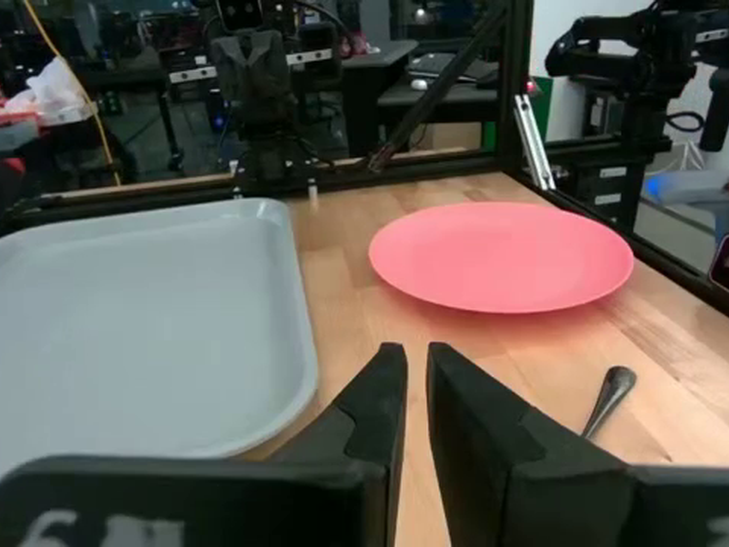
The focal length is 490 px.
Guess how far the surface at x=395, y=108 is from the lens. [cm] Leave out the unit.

108.5

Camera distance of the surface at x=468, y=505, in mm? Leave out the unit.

74

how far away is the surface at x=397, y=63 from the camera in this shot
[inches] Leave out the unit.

47.0

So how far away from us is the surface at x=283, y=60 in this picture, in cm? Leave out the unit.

51.2

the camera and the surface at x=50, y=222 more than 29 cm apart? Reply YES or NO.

YES

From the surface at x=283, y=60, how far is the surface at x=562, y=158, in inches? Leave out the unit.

18.8

